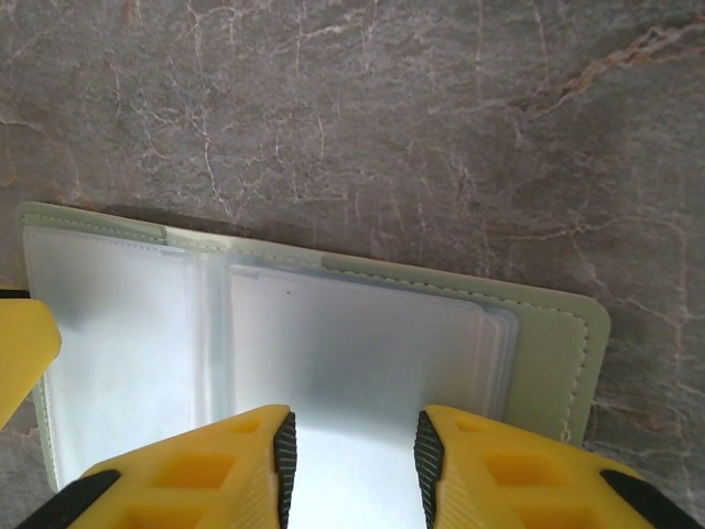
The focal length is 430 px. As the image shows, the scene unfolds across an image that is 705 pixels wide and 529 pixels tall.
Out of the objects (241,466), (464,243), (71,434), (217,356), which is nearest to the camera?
(241,466)

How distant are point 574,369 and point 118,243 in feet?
0.385

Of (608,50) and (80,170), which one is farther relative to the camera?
(80,170)

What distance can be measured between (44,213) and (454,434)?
0.132 meters

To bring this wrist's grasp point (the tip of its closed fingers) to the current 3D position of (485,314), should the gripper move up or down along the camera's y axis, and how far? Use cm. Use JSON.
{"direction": "up", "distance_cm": 2.4}

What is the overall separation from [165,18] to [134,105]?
0.074 feet

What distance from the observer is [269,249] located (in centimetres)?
10.3

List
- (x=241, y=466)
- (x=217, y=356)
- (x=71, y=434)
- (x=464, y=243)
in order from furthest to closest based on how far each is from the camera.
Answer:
1. (x=71, y=434)
2. (x=217, y=356)
3. (x=464, y=243)
4. (x=241, y=466)

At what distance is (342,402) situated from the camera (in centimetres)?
10.5

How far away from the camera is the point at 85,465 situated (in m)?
0.145

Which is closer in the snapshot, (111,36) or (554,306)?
(554,306)

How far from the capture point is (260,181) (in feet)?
0.330

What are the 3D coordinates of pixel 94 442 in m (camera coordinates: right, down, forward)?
(-0.086, 0.059, 0.140)

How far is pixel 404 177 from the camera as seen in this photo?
0.089 metres

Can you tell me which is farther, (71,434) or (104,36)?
(71,434)

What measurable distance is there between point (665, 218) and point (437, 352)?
0.049 meters

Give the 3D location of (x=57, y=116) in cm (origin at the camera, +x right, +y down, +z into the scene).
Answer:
(-8.3, -4.0, 11.9)

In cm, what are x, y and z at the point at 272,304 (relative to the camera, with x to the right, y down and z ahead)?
(-2.1, 1.1, 10.5)

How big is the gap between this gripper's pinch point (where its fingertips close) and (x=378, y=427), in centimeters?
1.2

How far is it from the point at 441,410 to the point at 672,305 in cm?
4.6

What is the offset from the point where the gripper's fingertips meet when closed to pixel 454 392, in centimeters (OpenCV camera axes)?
(2.1, -0.6, 0.2)

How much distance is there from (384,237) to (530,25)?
1.86 inches

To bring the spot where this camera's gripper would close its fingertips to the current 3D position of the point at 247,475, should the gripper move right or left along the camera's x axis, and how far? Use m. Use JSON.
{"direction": "left", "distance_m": 0.016}

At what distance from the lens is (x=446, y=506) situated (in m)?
0.072

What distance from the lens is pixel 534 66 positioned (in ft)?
0.249

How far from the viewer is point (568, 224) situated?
80mm

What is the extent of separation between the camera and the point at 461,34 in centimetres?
7.9
